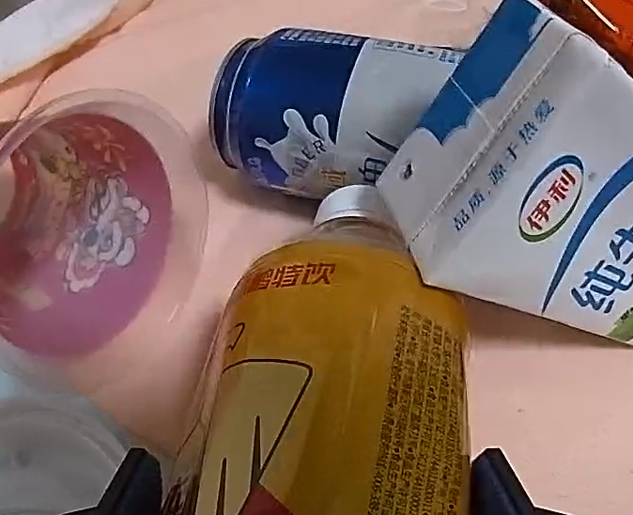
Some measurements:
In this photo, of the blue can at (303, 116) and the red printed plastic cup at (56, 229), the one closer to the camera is the blue can.
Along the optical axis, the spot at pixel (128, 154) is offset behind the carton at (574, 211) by 74 mm.
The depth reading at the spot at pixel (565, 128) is 107 mm.
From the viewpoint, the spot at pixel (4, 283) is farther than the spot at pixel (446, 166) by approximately 82 mm.
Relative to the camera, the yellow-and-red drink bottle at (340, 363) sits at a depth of 108 mm.
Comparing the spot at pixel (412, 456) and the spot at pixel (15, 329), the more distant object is the spot at pixel (15, 329).
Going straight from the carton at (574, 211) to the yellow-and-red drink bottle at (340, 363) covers 63 mm.
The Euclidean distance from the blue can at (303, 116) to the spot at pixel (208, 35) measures 181 mm.
